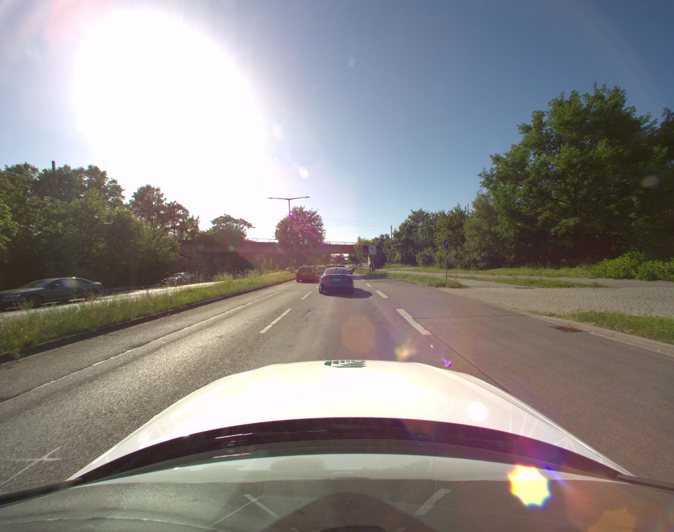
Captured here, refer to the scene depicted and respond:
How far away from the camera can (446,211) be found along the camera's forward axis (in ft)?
98.3

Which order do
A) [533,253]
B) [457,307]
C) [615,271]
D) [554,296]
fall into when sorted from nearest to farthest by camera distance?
[457,307] < [554,296] < [615,271] < [533,253]

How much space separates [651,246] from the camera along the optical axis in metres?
14.6

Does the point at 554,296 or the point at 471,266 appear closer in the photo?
the point at 554,296

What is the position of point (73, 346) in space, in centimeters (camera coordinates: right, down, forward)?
(-543, 164, 510)

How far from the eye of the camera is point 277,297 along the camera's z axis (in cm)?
1263

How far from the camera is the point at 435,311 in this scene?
8.03 meters

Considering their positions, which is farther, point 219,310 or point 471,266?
point 471,266

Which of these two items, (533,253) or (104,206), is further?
(104,206)

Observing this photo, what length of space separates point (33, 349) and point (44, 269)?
30.1 meters

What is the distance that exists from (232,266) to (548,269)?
57.6 metres

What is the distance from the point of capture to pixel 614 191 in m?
14.7

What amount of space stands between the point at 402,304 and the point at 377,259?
6179 cm

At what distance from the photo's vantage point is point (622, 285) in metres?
10.6

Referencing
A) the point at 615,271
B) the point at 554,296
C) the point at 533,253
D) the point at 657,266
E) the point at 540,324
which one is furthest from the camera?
the point at 533,253

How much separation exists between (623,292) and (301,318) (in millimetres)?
11246

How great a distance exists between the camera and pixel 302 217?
4187cm

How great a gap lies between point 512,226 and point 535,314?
15.1m

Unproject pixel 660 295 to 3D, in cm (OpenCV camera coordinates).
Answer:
(1015, 97, 803)

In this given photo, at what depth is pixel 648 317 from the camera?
5.31 meters

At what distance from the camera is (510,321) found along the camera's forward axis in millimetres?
6419

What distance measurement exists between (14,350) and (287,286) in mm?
14909

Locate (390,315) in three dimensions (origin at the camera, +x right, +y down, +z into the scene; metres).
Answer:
(1.49, 1.52, 7.65)
